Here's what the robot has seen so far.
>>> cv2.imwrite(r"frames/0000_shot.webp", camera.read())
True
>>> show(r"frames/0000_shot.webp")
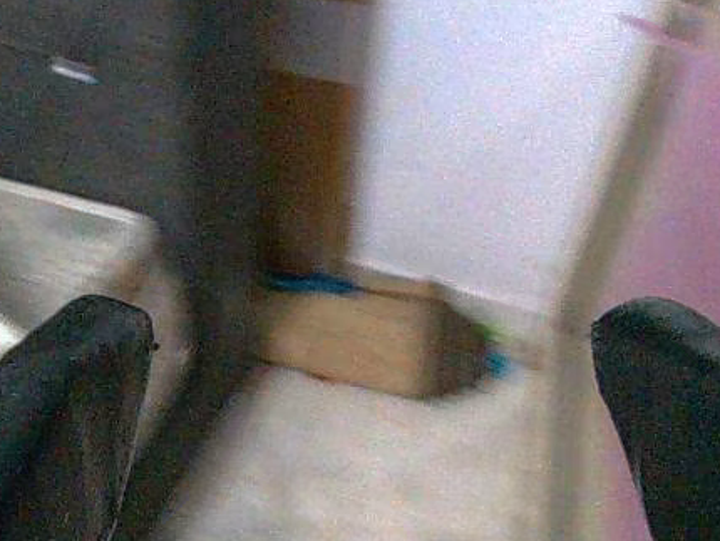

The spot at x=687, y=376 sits 81 mm from the camera.
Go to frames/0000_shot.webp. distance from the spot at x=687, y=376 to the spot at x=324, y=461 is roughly 943 mm
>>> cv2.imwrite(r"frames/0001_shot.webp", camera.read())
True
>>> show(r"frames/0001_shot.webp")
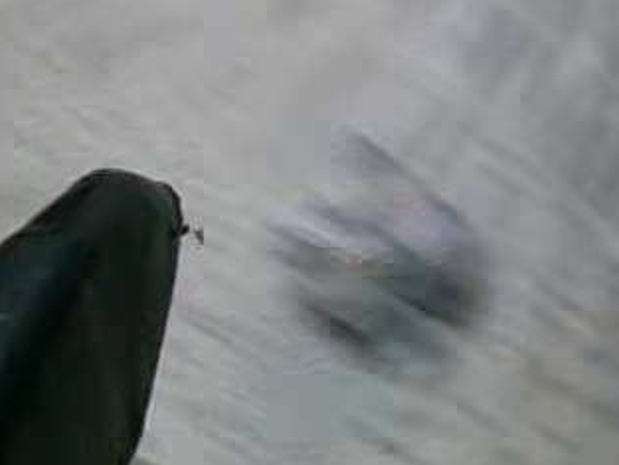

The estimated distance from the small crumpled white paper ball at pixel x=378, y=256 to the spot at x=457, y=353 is 49 mm.
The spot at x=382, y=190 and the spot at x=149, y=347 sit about 278 mm from each other.
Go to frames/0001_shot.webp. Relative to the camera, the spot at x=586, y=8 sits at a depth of 566 mm.
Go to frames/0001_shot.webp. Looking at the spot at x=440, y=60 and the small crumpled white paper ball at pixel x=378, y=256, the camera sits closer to the small crumpled white paper ball at pixel x=378, y=256.
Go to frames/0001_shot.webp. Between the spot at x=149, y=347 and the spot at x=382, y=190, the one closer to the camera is the spot at x=149, y=347.
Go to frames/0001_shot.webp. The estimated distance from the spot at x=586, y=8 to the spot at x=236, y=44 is 260 mm.
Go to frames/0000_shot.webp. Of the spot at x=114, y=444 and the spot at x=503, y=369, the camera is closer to the spot at x=114, y=444.
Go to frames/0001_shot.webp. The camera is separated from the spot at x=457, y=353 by 318 mm.
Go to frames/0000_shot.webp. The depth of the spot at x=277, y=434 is 1008 mm.
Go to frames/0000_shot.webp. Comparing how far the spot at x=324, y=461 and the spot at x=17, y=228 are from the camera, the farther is the spot at x=324, y=461.
